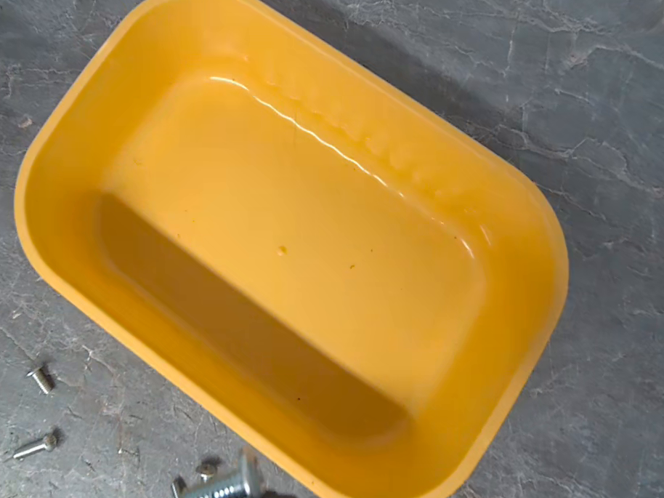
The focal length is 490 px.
**Question:** In the real world, how long is the yellow storage box?
Options: 44.3 cm | 24.7 cm
**Answer:** 24.7 cm

**Question:** what is distance of the screw to the camera
Options: 54.2 cm | 25.9 cm
**Answer:** 25.9 cm

**Question:** Across, is the yellow storage box bigger than 11 cm?
Options: No | Yes
**Answer:** Yes

